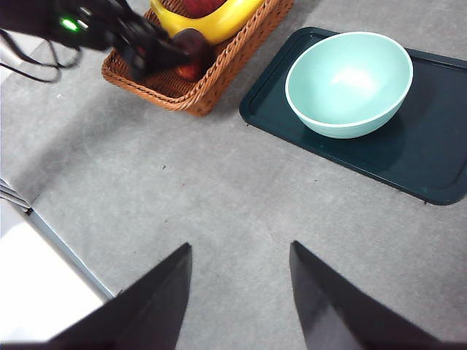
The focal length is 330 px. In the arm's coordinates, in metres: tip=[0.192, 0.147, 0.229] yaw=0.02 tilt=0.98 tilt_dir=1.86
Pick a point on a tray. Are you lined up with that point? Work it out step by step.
Tray: pixel (416, 154)
Spot straight below the gripper: (325, 327)
Gap right in the picture ≈ 0.110 m
Gap up in the picture ≈ 0.150 m
Picture right, in the arm's axes = (cos(yaw), sin(yaw)) = (cos(0.02), sin(0.02)) = (1.000, 0.020)
Picture up, in the arm's axes = (-sin(yaw), cos(yaw)) = (-0.020, 1.000)
Move = gap right · picture right + gap up · picture up = 0.110 · (1.000, 0.020) + 0.150 · (-0.020, 1.000) = (0.107, 0.152) m
Target = tip + move = (0.192, 0.147) + (0.107, 0.152) = (0.299, 0.299) m
Length of the move = √(0.107² + 0.152²) = 0.186 m
Lined up (within 0.02 m)? 0.186 ≥ 0.02, so no
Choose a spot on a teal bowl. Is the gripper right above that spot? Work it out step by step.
Teal bowl: pixel (349, 83)
Spot straight below the gripper: (325, 327)
Gap right in the picture ≈ 0.065 m
Gap up in the picture ≈ 0.252 m
Picture right, in the arm's axes = (cos(yaw), sin(yaw)) = (cos(0.02), sin(0.02)) = (1.000, 0.020)
Picture up, in the arm's axes = (-sin(yaw), cos(yaw)) = (-0.020, 1.000)
Move = gap right · picture right + gap up · picture up = 0.065 · (1.000, 0.020) + 0.252 · (-0.020, 1.000) = (0.060, 0.253) m
Target = tip + move = (0.192, 0.147) + (0.060, 0.253) = (0.252, 0.400) m
Length of the move = √(0.060² + 0.253²) = 0.260 m
Lined up (within 0.02 m)? 0.260 ≥ 0.02, so no
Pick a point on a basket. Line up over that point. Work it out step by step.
Basket: pixel (203, 94)
Spot straight below the gripper: (325, 327)
Gap right in the picture ≈ -0.097 m
Gap up in the picture ≈ 0.244 m
Picture right, in the arm's axes = (cos(yaw), sin(yaw)) = (cos(0.02), sin(0.02)) = (1.000, 0.020)
Picture up, in the arm's axes = (-sin(yaw), cos(yaw)) = (-0.020, 1.000)
Move = gap right · picture right + gap up · picture up = -0.097 · (1.000, 0.020) + 0.244 · (-0.020, 1.000) = (-0.102, 0.242) m
Target = tip + move = (0.192, 0.147) + (-0.102, 0.242) = (0.090, 0.389) m
Length of the move = √((-0.102)² + 0.242²) = 0.263 m
Lined up before moving (within 0.02 m)? 0.263 ≥ 0.02, so no
